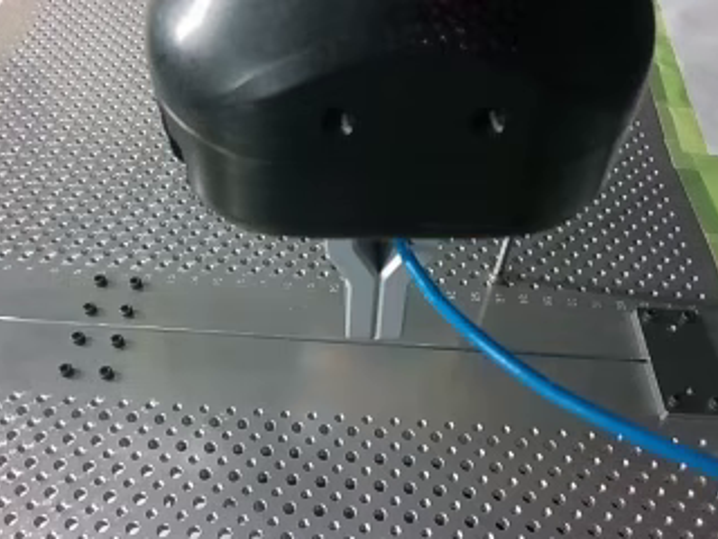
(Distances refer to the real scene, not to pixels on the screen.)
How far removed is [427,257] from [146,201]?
0.268 meters

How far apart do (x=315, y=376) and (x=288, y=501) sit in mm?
101

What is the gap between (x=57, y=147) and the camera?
2.241ft

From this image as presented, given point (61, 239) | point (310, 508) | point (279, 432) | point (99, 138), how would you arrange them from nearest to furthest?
point (310, 508)
point (279, 432)
point (61, 239)
point (99, 138)

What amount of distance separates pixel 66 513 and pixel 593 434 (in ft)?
1.210

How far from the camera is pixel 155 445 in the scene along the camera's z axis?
18.68 inches

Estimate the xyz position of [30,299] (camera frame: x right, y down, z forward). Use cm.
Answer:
(-27.1, 2.5, 55.0)

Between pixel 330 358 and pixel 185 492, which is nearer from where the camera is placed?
pixel 185 492

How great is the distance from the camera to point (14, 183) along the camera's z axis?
64.4cm

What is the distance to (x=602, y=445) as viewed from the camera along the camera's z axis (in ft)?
1.616

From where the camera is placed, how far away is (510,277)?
59.7 centimetres

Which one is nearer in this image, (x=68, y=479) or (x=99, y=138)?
(x=68, y=479)

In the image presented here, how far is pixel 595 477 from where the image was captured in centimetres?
47.6

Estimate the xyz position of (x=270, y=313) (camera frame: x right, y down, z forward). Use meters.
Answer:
(-0.073, 0.036, 0.555)

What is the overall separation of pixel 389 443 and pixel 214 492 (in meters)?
0.126

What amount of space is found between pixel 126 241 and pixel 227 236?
0.293 ft

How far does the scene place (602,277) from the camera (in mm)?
603

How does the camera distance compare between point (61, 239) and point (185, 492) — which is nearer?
point (185, 492)

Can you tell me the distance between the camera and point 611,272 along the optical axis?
607 millimetres

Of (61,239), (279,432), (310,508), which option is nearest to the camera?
(310,508)

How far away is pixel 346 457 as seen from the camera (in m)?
0.477

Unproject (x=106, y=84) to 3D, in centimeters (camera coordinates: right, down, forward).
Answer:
(-28.2, -20.7, 75.8)

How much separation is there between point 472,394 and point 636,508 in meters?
0.130
